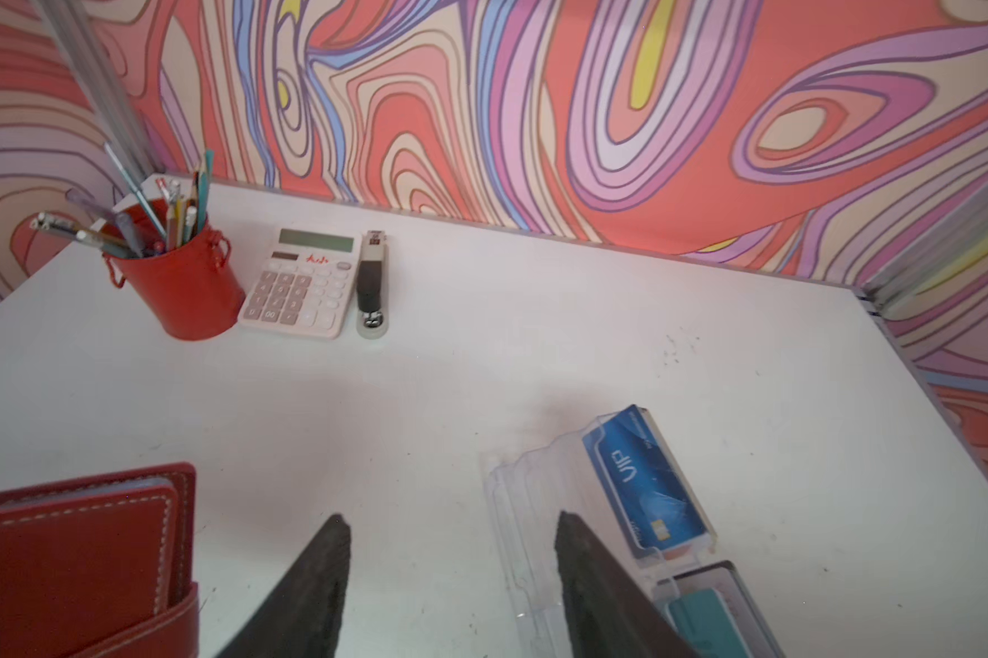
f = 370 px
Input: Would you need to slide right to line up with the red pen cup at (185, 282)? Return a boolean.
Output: False
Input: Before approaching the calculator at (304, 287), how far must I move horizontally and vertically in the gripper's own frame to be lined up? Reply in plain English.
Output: To line the gripper up with the calculator at (304, 287) in its own frame, it should move 0.183 m left and 0.081 m down.
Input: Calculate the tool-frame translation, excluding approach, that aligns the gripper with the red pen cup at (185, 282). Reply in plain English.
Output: Move the gripper 0.270 m left and 0.047 m down.
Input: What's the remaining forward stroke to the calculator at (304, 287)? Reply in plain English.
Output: 0.364 m in the pointing direction.
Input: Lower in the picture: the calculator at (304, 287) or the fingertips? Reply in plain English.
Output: The fingertips are lower in the picture.
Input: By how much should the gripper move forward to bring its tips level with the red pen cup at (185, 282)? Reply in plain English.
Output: Around 0.289 m forward.
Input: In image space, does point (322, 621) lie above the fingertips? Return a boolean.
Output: False.
